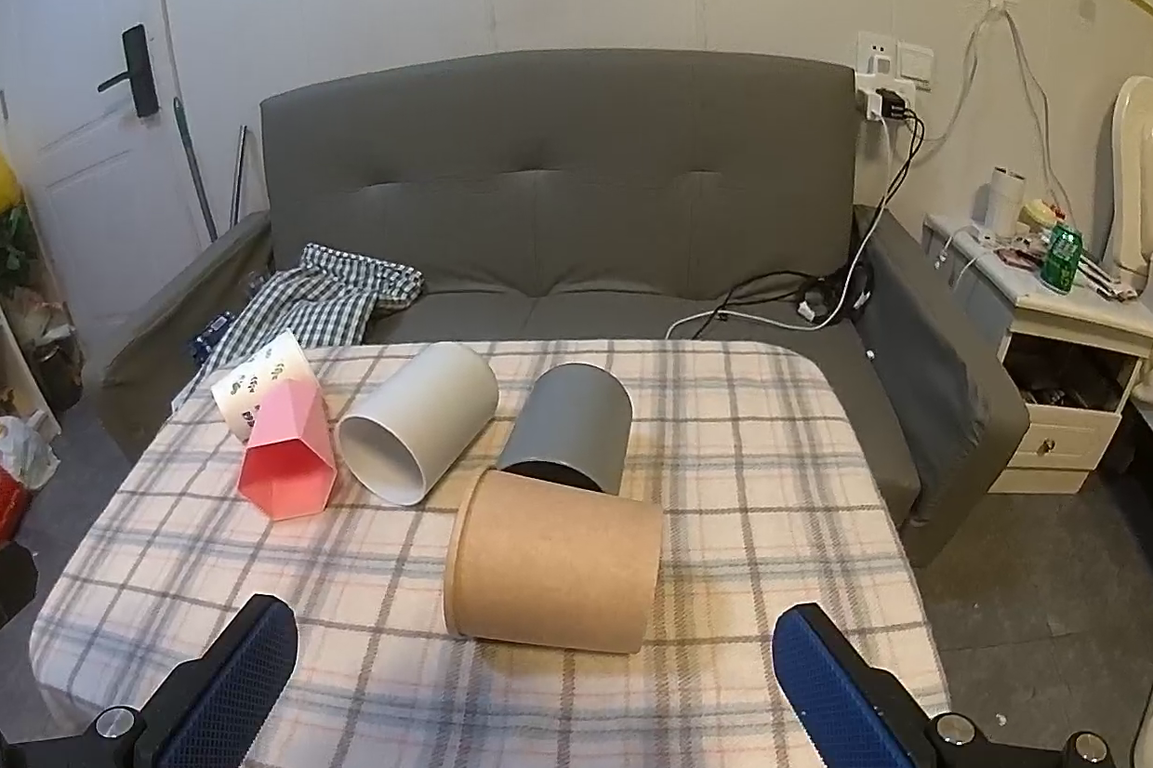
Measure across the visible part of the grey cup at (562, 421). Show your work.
Physical size: about 6.3 cm
Edges: (520, 412), (628, 435)
Size in pixels = sqrt((628 - 520)^2 + (435 - 412)^2) = 110 px
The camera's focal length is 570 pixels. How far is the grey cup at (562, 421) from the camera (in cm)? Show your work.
Distance from the camera = focal length * physical size / size in pixels = 570 * 6.3 / 110 = 32.6 cm
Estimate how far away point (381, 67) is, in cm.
94.0
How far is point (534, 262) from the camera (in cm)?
100.9
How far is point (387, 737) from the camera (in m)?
0.237
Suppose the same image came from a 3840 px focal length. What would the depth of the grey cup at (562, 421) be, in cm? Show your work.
Distance from the camera = focal length * physical size / size in pixels = 3840 * 6.3 / 110 = 219.9 cm
